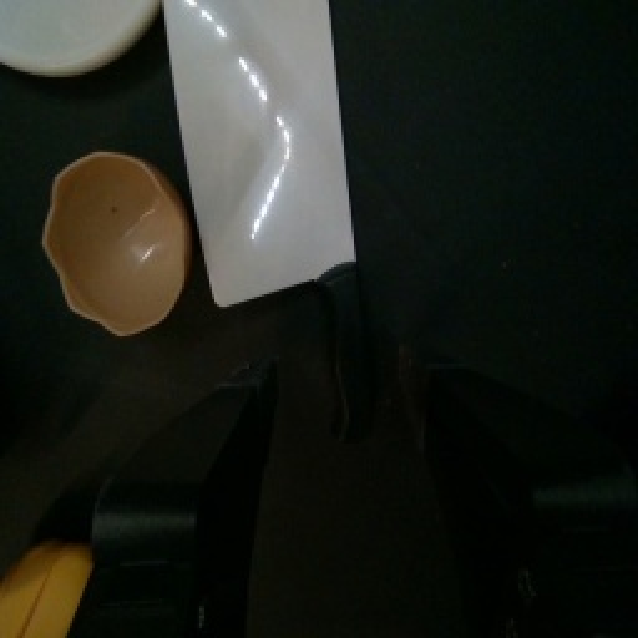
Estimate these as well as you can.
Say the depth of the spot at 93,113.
Roughly 140 millimeters.

